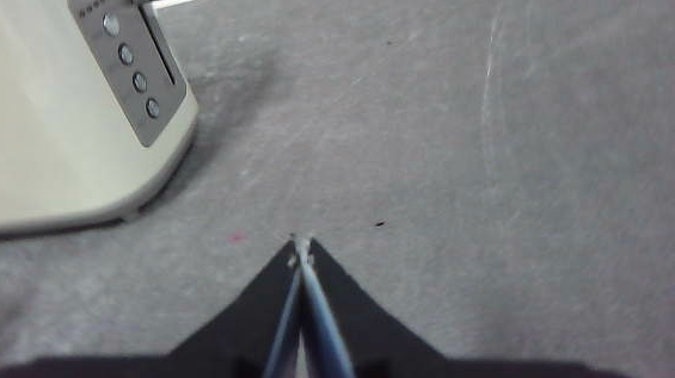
The horizontal offset in the image from the tool tip to the toaster at pixel x=55, y=115 is 0.148 m to the left.
The camera is separated from the toaster at pixel x=55, y=115 by 0.323 m.
